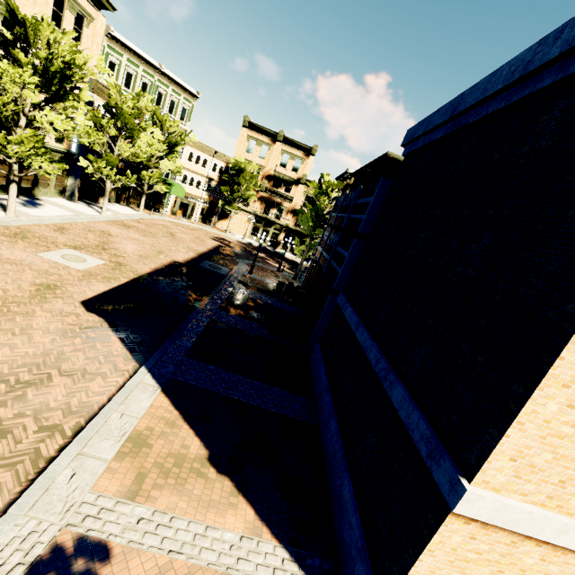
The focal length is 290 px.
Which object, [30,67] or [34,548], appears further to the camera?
[30,67]

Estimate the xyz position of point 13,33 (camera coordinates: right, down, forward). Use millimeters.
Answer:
(-12754, -11794, 13359)

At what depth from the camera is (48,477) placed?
5.19 meters

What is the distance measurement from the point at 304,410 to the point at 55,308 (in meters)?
9.39

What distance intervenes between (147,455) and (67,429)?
72.5 inches

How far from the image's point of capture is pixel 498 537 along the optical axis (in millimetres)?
4043

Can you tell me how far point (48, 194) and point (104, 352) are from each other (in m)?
21.1

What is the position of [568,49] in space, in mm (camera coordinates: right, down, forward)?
(4467, -3781, 4574)

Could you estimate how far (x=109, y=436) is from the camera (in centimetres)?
634

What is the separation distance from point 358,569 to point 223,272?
19.0 m

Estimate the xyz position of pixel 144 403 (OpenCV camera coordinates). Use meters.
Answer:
(-3.75, 3.04, 7.52)

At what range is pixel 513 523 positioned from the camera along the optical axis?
384 cm

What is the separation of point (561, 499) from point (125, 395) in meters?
8.73

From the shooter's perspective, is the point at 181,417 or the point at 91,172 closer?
the point at 181,417

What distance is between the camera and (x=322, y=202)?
26.3 m

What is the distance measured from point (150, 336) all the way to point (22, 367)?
12.3 ft

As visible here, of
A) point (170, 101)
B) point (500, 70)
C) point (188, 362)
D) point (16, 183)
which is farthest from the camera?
point (170, 101)

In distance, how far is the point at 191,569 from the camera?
4770 mm

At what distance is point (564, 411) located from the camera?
11.5 ft

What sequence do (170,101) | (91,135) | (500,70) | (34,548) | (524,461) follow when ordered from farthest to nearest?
(170,101) > (91,135) > (500,70) > (34,548) > (524,461)

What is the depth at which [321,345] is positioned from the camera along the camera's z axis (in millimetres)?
12938

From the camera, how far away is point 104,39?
24453 millimetres
